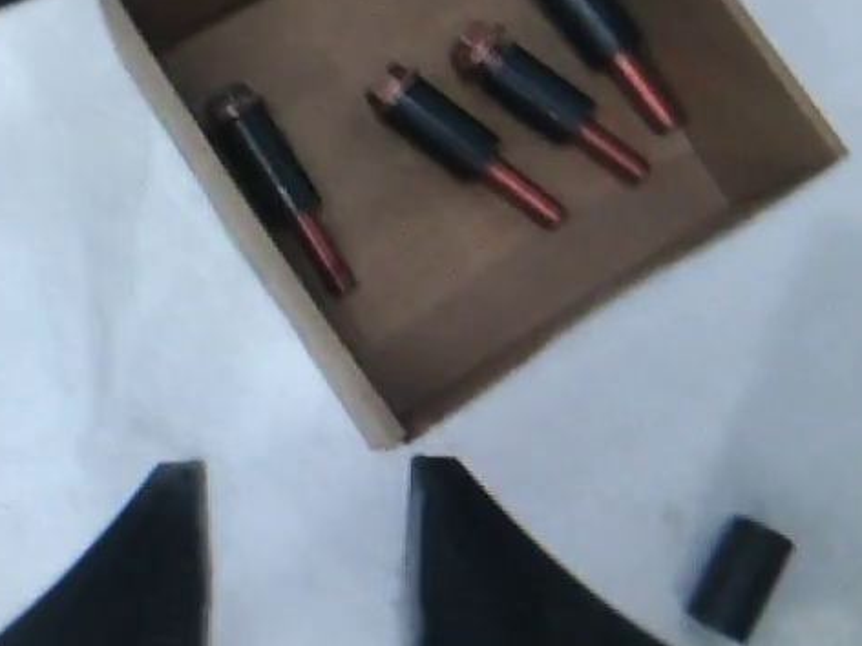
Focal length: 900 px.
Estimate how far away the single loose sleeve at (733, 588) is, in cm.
26.2
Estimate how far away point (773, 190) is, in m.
0.270
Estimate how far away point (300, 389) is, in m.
0.281
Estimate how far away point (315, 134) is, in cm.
29.3
